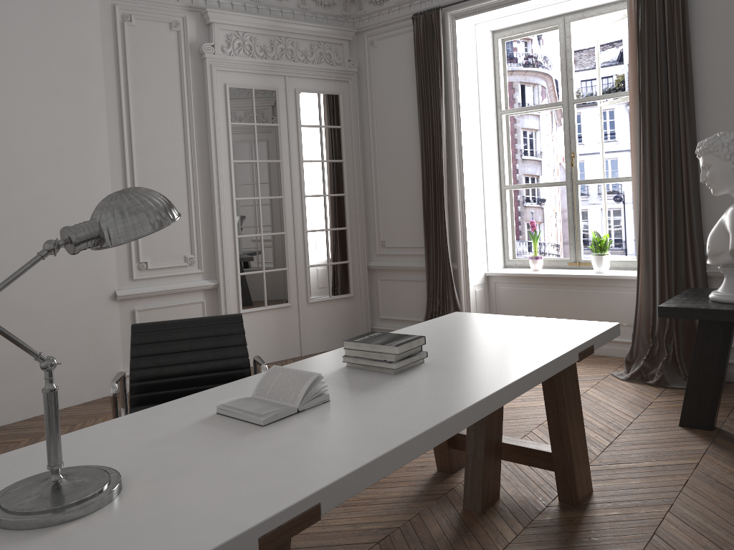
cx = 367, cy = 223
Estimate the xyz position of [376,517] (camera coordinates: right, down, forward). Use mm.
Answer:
(43, 1293, 2786)

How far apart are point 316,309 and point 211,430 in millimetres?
4250

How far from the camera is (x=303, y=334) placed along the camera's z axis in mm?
5974

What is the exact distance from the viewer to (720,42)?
4401mm

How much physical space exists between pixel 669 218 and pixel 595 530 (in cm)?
266

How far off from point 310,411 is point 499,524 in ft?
4.07

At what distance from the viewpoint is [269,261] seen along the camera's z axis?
5.78m

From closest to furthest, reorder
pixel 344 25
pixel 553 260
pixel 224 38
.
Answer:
pixel 224 38, pixel 553 260, pixel 344 25

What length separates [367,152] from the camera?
642cm

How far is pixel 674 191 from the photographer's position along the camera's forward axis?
4498 mm

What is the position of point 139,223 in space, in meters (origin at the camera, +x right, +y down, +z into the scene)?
(-0.53, 0.00, 1.47)

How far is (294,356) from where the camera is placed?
592 cm

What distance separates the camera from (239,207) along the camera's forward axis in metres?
5.61

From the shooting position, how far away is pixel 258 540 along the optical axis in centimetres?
126

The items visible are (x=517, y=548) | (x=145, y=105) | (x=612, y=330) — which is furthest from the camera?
(x=145, y=105)

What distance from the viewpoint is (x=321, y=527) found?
2.73 m

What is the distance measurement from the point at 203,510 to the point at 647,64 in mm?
4376

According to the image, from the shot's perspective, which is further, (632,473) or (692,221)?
(692,221)

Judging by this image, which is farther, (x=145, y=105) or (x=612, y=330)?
(x=145, y=105)

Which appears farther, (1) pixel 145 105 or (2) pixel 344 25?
(2) pixel 344 25

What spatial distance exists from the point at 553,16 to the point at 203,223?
145 inches

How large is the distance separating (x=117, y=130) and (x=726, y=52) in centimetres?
456

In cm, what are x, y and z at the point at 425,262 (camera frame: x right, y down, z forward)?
(54, 36, 590)
